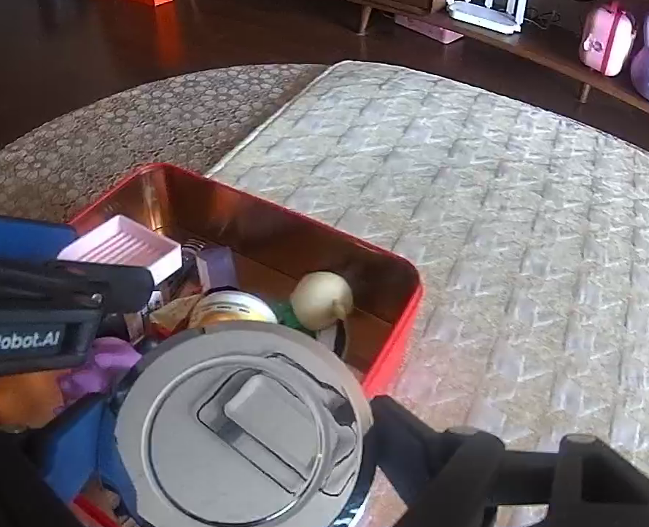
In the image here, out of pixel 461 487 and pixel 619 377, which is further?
pixel 619 377

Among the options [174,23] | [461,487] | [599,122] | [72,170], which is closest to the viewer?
[461,487]

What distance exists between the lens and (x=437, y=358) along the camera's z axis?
30.8cm

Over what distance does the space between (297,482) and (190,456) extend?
0.025 metres

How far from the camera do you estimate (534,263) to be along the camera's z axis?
1.205ft

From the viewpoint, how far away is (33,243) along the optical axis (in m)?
0.202

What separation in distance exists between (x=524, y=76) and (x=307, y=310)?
1.671 metres

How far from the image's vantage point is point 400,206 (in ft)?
1.312

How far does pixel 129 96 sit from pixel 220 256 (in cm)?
28.7

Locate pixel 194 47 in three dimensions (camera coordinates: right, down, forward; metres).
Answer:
(-0.425, -0.745, 1.720)

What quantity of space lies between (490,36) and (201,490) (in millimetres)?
1691

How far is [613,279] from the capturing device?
363mm

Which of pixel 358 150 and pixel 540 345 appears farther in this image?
pixel 358 150

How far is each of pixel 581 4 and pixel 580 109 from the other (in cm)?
38.8

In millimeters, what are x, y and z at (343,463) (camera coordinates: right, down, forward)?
(5, 45, 119)

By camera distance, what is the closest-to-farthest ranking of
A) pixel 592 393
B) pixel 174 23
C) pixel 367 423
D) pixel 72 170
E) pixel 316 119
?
pixel 367 423 → pixel 592 393 → pixel 72 170 → pixel 316 119 → pixel 174 23

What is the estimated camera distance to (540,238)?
387 millimetres

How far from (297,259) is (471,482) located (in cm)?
24.4

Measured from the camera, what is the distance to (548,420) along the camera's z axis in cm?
28.1

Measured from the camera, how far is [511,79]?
1.633 m

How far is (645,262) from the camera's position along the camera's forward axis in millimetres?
378

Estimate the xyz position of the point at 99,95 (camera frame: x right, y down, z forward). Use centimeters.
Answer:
(-66.5, -51.5, 148.9)

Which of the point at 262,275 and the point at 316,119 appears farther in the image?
the point at 316,119
